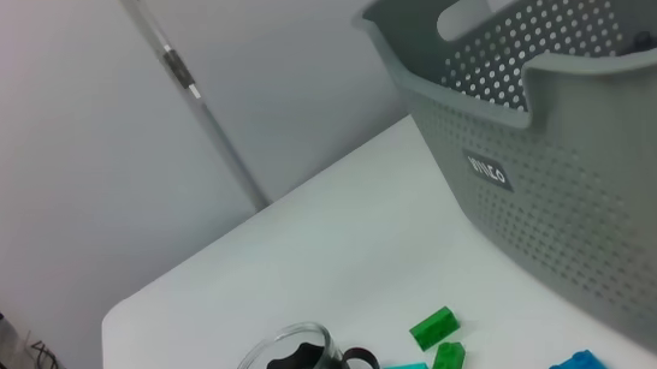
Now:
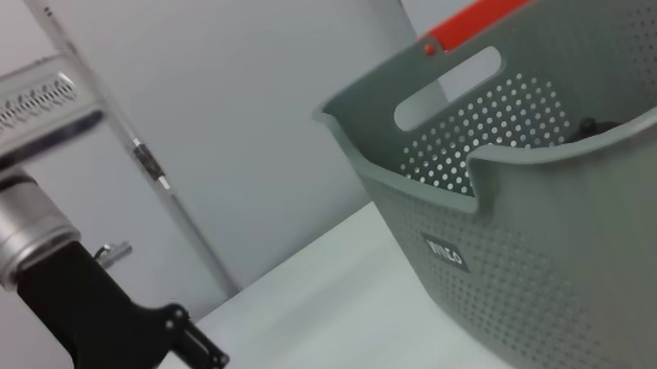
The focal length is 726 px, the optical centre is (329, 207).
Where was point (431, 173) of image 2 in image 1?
[473, 87]
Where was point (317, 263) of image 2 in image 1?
[348, 179]
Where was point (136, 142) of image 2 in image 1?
[167, 48]
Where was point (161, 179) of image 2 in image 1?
[192, 87]
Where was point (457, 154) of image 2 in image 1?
[502, 67]
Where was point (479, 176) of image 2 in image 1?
[535, 87]
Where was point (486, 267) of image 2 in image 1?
[531, 186]
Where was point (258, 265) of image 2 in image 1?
[288, 178]
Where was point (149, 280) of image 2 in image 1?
[180, 191]
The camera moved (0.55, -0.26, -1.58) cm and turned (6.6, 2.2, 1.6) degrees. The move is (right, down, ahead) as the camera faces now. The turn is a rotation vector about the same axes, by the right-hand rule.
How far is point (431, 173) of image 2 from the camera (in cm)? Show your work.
In image 1: (473, 87)
Lens distortion: small
With the camera's turn undone = (473, 87) rotated by (-6.6, -2.2, -1.6) degrees = (440, 169)
Shift in x = 440 - 431 = 9 px, too small to triangulate
Depth: about 63.9 cm
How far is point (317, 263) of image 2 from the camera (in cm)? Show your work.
In image 1: (348, 179)
Lens distortion: small
With the camera's turn undone = (348, 179) rotated by (-6.6, -2.2, -1.6) degrees = (320, 263)
Shift in x = 320 - 317 = 3 px, too small to triangulate
Depth: about 80.9 cm
